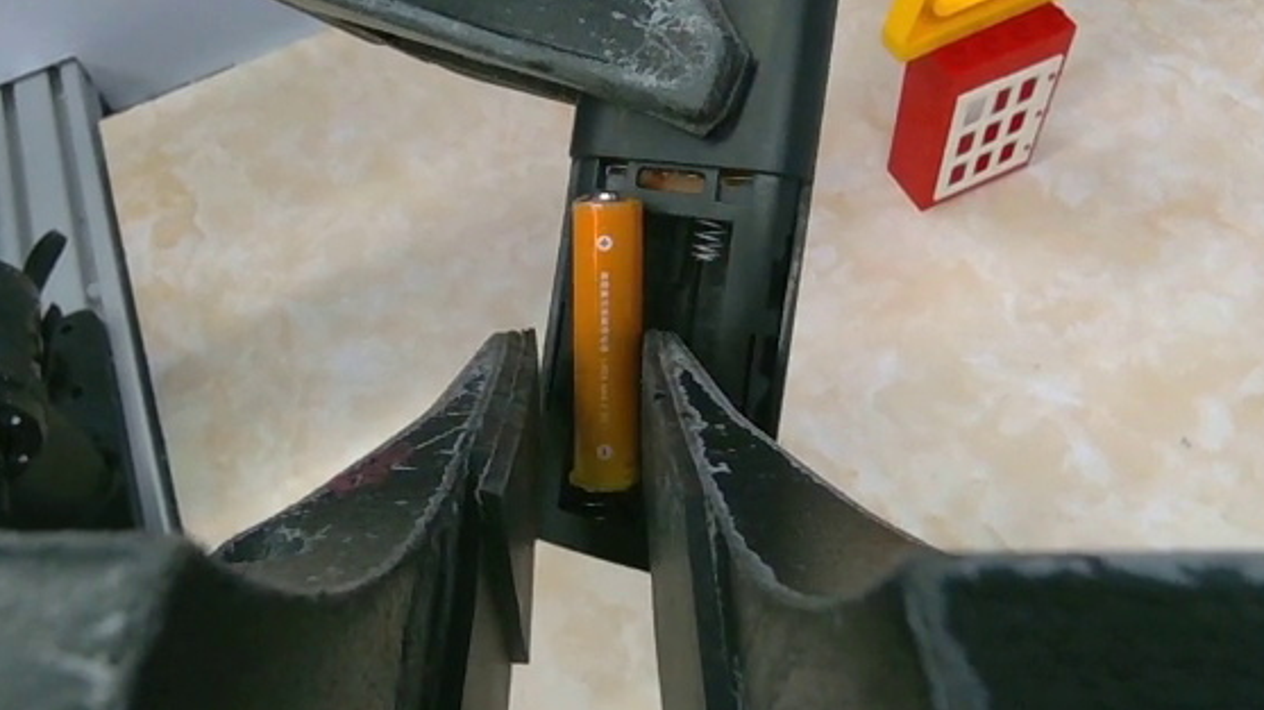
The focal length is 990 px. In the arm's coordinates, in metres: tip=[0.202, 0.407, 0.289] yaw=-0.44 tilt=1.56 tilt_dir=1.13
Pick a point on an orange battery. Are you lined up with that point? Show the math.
Orange battery: at (609, 216)
Going straight down, the gripper lands at: (587, 352)
Offset right in the picture ≈ 0.005 m
Offset up in the picture ≈ 0.010 m
Picture right, in the arm's axes = (cos(yaw), sin(yaw)) = (cos(-0.44), sin(-0.44)) = (0.905, -0.426)
Picture up, in the arm's axes = (-sin(yaw), cos(yaw)) = (0.426, 0.905)
Move = offset right × picture right + offset up × picture up = 0.005 × (0.905, -0.426) + 0.010 × (0.426, 0.905) = (0.009, 0.007) m
Target = tip + move = (0.202, 0.407) + (0.009, 0.007) = (0.211, 0.414) m
Length of the move = √(0.009² + 0.007²) = 0.011 m
Lined up (within 0.02 m)? 0.011 < 0.02, so yes
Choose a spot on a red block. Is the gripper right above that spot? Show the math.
Red block: at (976, 91)
Going straight down, the gripper lands at: (587, 352)
Offset right in the picture ≈ 0.148 m
Offset up in the picture ≈ 0.234 m
Picture right, in the arm's axes = (cos(yaw), sin(yaw)) = (cos(-0.44), sin(-0.44)) = (0.905, -0.426)
Picture up, in the arm's axes = (-sin(yaw), cos(yaw)) = (0.426, 0.905)
Move = offset right × picture right + offset up × picture up = 0.148 × (0.905, -0.426) + 0.234 × (0.426, 0.905) = (0.234, 0.149) m
Target = tip + move = (0.202, 0.407) + (0.234, 0.149) = (0.436, 0.556) m
Length of the move = √(0.234² + 0.149²) = 0.277 m
Lined up (within 0.02 m)? 0.277 ≥ 0.02, so no
